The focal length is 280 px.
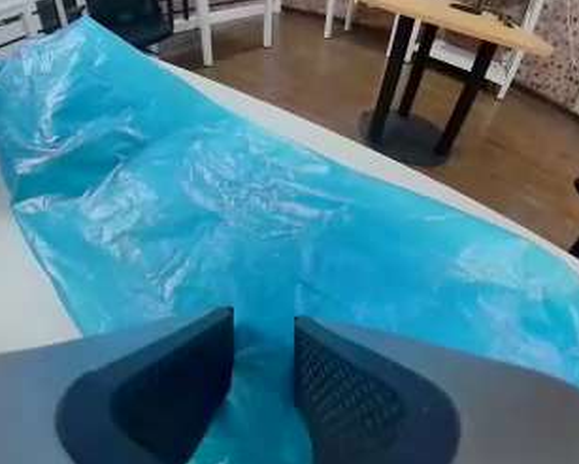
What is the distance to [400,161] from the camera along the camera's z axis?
1.411 meters

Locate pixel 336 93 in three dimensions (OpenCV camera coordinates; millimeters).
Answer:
(349, -966, 1850)

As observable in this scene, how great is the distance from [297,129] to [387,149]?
1404 millimetres

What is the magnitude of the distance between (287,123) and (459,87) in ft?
9.091

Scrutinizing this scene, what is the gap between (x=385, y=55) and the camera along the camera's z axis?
2.437 m

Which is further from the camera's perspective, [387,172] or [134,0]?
[134,0]

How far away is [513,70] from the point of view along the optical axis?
1.888m

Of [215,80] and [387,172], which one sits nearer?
[387,172]

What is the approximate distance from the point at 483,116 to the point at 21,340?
2580mm

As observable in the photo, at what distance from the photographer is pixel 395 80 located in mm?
1196

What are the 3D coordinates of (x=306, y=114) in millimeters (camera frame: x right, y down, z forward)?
(112, -715, 1644)

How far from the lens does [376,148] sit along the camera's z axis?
146.1cm

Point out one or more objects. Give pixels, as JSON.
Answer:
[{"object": "bag", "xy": [281, 212]}]

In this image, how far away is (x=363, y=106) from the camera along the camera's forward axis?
1.763 m

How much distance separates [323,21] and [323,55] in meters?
1.307

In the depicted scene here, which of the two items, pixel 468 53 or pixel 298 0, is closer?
pixel 468 53

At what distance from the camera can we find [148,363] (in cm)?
7.1

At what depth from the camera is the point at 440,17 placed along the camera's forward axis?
0.738m
